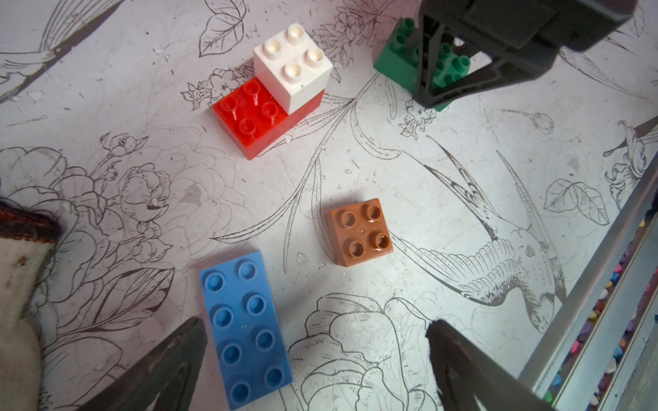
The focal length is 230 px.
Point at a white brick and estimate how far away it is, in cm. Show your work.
Position in the image: (298, 57)
Endpoints: (265, 87), (317, 46)
Span in the image = √((317 − 265)² + (87 − 46)²) = 66 px
True span ≈ 3.5 cm
Depth = focal length × true span ÷ span in the image = 230 × 3.5 ÷ 66 = 12.2 cm
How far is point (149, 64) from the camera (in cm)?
15.3
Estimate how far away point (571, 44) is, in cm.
9.5
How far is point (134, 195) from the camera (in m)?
0.138
